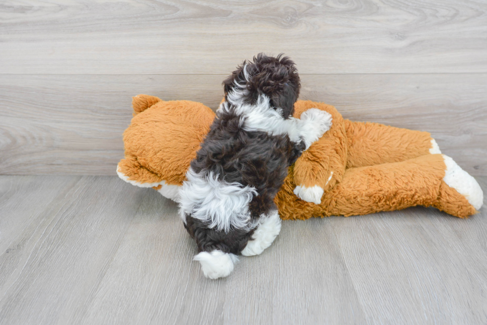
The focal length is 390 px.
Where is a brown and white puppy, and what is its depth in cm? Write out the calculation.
Position in the image: (247, 162)
Edges: (207, 276), (284, 57)
Apparent span = sqrt((284 - 207)**2 + (276 - 57)**2) = 232 px
True span ~ 33.7 cm
Depth = focal length * true span / apparent span = 390 * 33.7 / 232 = 56.7 cm
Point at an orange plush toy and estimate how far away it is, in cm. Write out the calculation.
Position in the image: (318, 171)
Edges: (124, 139), (479, 186)
Apparent span = sqrt((479 - 124)**2 + (186 - 139)**2) = 358 px
True span ~ 61.3 cm
Depth = focal length * true span / apparent span = 390 * 61.3 / 358 = 66.8 cm
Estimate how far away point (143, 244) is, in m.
0.64
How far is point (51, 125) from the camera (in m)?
0.81
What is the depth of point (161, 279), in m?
0.56
